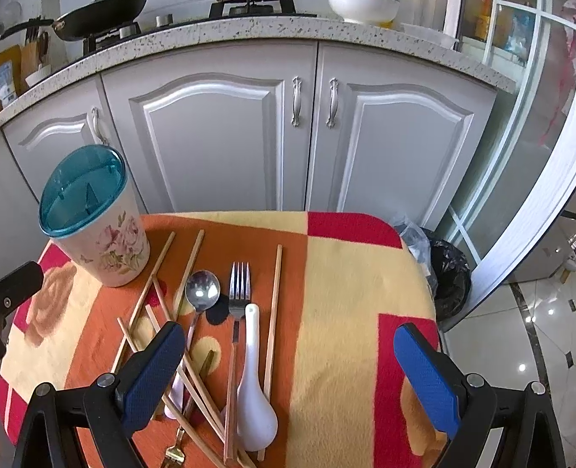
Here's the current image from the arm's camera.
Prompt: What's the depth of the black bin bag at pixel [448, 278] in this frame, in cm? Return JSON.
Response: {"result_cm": 61.3}

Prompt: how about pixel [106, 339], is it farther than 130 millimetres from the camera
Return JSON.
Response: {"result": true}

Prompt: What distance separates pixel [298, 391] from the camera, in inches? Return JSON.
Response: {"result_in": 8.0}

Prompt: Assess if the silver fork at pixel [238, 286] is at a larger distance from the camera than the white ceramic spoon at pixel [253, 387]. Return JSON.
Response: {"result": true}

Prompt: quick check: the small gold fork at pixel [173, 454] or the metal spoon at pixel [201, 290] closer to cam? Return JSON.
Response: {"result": "small gold fork"}

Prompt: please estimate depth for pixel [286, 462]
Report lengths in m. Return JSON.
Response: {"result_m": 0.157}

